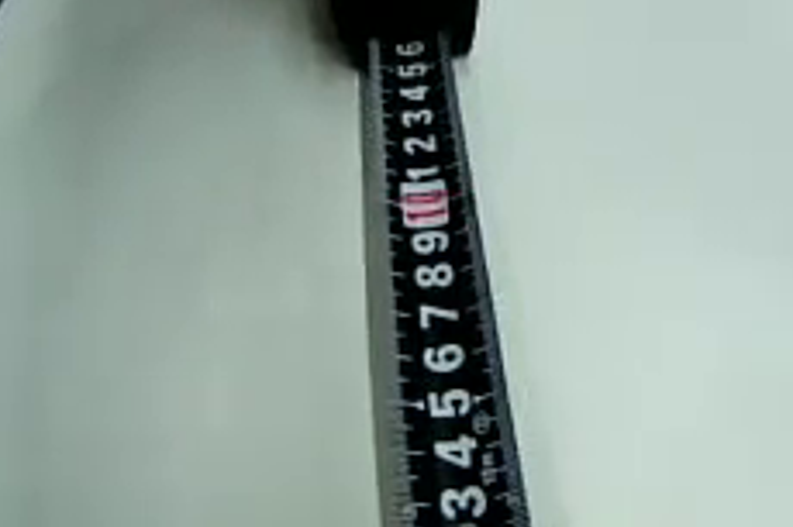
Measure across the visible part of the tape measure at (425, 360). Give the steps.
Actual size ~ 2.4 cm
Edge pixels: (379, 369), (498, 348)
Size in the image = sqrt((498 - 379)**2 + (369 - 348)**2) = 121 px
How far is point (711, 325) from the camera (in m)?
0.159
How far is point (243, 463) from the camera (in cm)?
14.3
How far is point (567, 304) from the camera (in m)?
0.165
